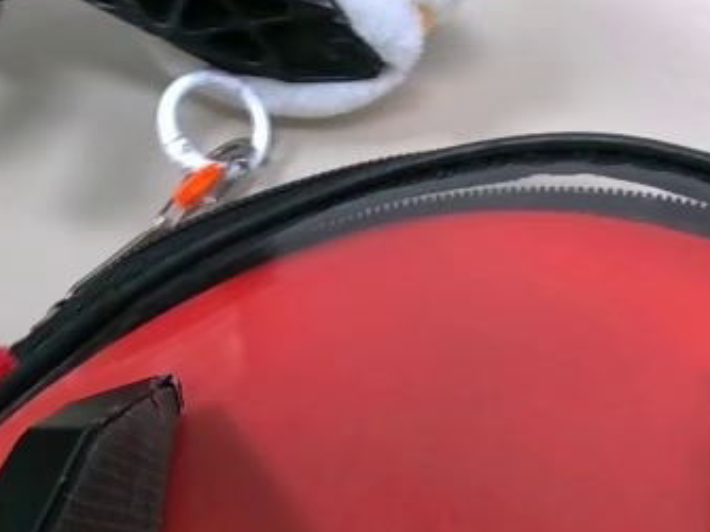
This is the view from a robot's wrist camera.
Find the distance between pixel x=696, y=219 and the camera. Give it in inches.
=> ~4.8 inches.
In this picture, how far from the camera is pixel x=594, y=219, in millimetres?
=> ~121 millimetres.
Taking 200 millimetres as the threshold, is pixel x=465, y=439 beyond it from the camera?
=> No.
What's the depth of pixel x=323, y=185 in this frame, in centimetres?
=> ~12.2 centimetres.
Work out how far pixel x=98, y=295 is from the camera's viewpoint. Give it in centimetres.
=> ~11.4 centimetres.
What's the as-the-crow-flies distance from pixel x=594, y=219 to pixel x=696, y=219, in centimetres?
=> ~1.5 centimetres.
